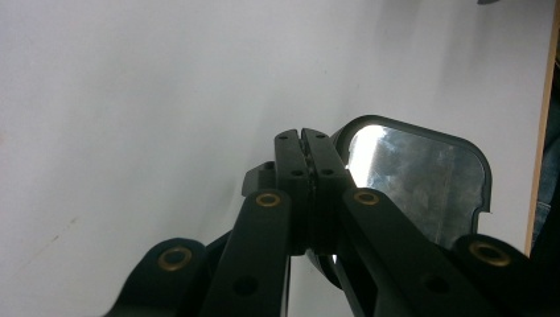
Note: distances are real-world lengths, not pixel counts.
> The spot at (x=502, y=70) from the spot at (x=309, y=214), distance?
25.6 cm
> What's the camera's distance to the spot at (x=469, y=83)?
23.6 cm
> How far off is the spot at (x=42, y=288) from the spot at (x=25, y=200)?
5.4 cm
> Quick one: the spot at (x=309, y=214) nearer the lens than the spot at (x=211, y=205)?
yes
